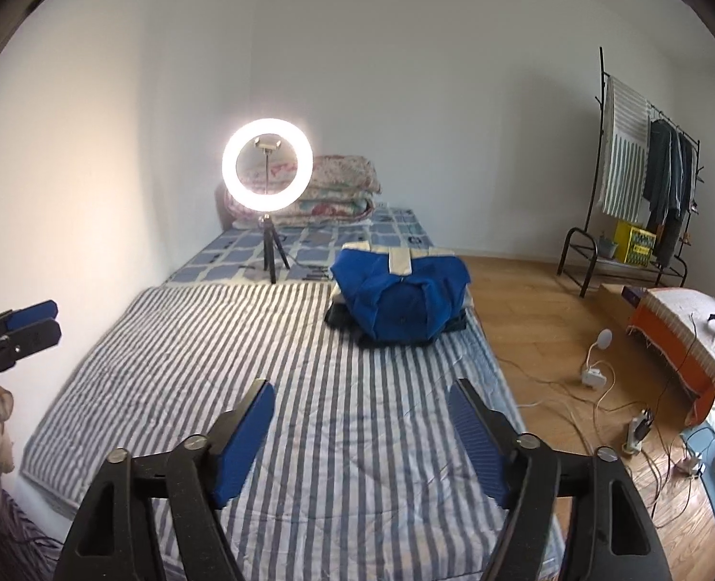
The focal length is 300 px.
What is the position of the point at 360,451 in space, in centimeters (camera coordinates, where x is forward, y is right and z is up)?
(37.4, 0.4, -22.8)

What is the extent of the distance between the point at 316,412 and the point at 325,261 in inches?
26.38

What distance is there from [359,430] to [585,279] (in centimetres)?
186.9

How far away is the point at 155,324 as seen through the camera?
636mm

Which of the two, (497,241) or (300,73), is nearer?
(300,73)

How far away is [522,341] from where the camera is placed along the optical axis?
1.144 meters

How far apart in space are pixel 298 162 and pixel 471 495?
0.804 metres

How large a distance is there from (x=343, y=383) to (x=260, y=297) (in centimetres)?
38.8

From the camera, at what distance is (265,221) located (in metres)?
0.813

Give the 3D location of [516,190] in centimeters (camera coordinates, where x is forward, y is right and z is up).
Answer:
(178.8, 111.8, 71.9)

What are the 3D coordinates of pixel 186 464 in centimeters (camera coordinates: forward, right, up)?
(6.2, -4.9, -4.8)

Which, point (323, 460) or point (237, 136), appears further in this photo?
point (237, 136)

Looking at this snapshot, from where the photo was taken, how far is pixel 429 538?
0.252 m

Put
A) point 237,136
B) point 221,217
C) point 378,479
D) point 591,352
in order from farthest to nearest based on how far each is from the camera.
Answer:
point 221,217, point 591,352, point 237,136, point 378,479

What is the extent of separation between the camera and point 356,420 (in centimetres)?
42.4

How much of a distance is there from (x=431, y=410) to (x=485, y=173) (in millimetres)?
1804

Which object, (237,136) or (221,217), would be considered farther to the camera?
(221,217)

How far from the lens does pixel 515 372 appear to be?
3.207ft

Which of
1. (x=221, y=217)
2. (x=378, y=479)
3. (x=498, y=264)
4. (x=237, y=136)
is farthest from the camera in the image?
(x=498, y=264)

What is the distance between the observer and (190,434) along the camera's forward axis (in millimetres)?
373

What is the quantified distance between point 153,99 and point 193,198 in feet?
1.616

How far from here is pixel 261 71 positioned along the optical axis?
57.40 inches

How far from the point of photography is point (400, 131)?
165.7cm
